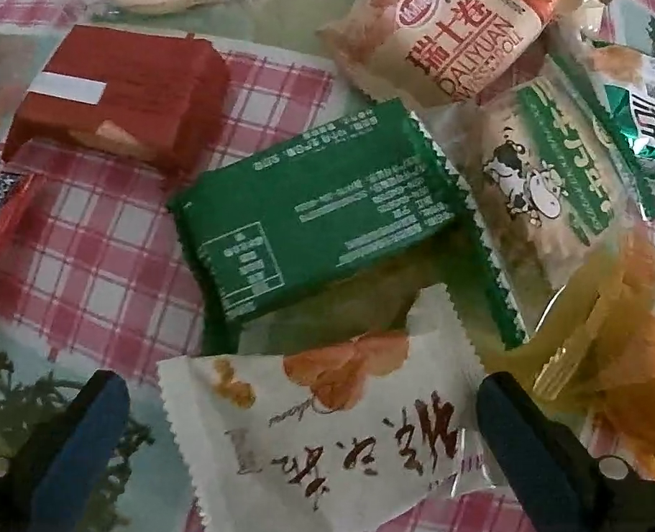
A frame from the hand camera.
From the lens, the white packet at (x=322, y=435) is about 10.1 centimetres away.
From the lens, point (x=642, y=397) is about 10.0 centimetres away.
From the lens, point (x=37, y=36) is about 14.8 centimetres away.
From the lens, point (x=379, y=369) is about 10.5 centimetres away.
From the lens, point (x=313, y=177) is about 11.3 centimetres away.
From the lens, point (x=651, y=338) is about 9.7 centimetres away.
